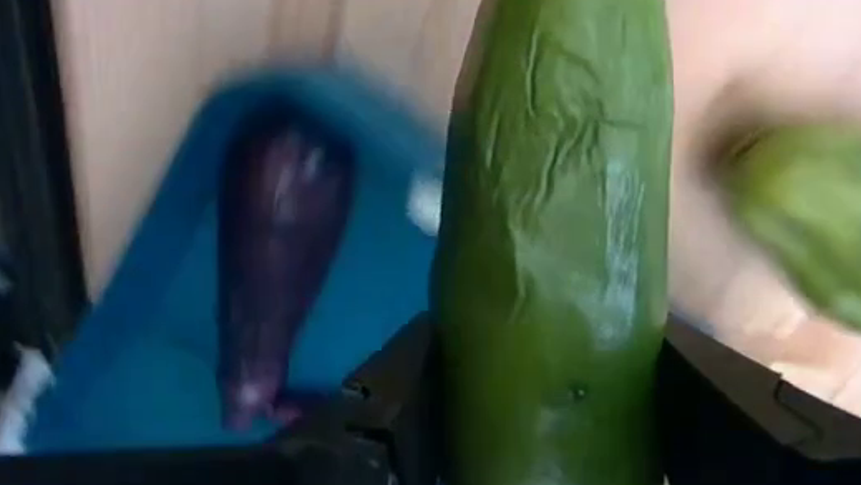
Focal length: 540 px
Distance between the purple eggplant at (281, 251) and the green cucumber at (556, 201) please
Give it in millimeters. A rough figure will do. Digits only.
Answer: 136
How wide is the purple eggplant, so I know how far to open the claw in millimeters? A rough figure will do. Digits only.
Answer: 38
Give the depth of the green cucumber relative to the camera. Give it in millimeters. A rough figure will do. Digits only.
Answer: 81
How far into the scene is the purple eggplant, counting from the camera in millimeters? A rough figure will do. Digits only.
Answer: 189
